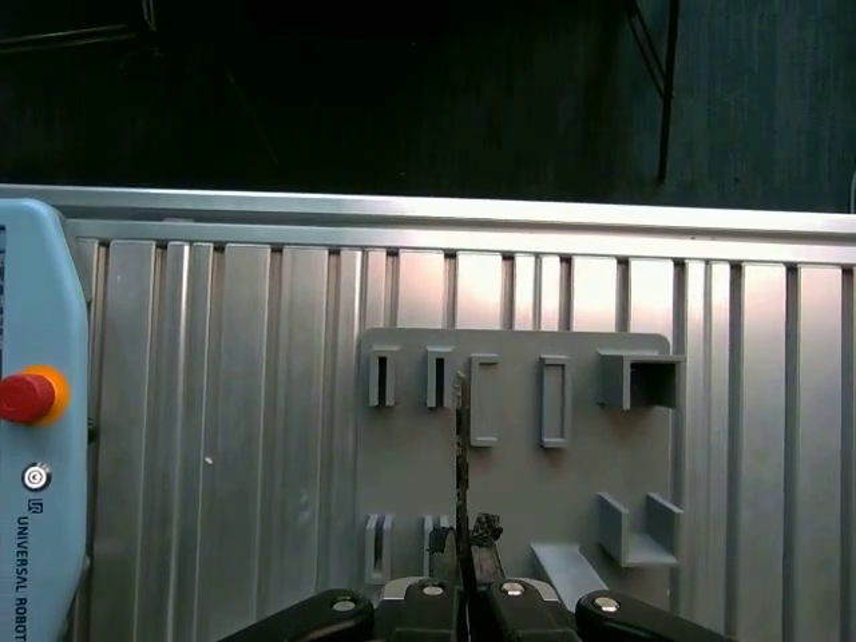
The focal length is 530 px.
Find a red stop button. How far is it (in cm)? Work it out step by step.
Location: (28, 395)
Edges: (28, 373), (28, 423)
Size in the image = 423 - 373 = 50 px
Physical size ≈ 2.9 cm
Distance = focal length × physical size / size in the image = 530 × 2.9 / 50 = 30.7 cm
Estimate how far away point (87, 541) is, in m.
0.35
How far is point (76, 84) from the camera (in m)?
1.19
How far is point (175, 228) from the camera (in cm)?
36.0
